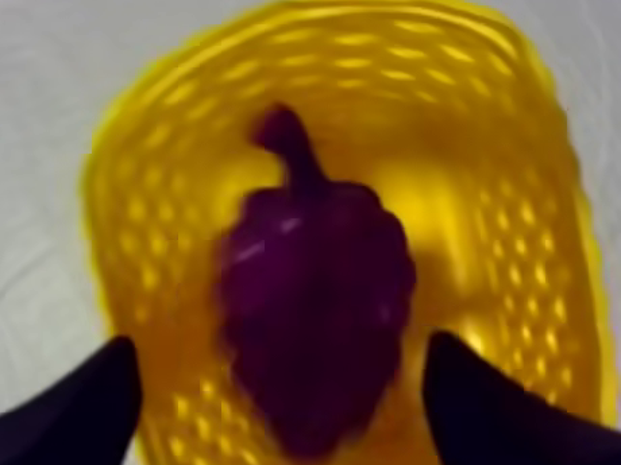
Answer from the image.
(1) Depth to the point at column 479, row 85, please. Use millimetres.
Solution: around 219 millimetres
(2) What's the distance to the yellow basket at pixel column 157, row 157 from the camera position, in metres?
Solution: around 0.219 metres
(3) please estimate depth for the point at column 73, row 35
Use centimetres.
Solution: around 30.0 centimetres
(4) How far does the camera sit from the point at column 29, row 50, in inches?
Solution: around 11.9 inches
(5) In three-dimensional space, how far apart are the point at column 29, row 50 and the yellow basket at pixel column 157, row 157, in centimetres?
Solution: around 17.5 centimetres
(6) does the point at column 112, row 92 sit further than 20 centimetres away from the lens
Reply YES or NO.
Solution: YES
